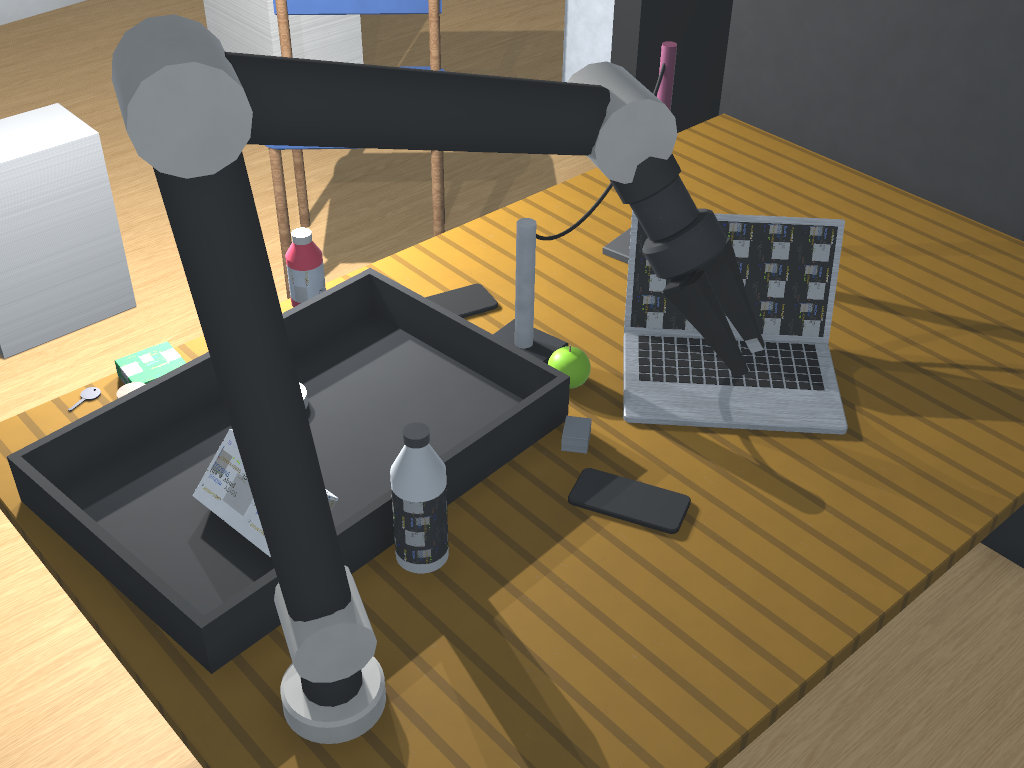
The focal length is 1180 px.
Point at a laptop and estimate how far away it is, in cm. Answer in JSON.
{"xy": [786, 319], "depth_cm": 176.5}
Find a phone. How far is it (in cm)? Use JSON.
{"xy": [630, 500], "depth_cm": 150.3}
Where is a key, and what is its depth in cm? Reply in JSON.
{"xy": [87, 396], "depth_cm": 166.6}
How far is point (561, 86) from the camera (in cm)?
103.0
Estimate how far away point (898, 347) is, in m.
1.788
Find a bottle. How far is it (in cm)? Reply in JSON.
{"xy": [304, 267], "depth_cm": 179.7}
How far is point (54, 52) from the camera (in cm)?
430.3
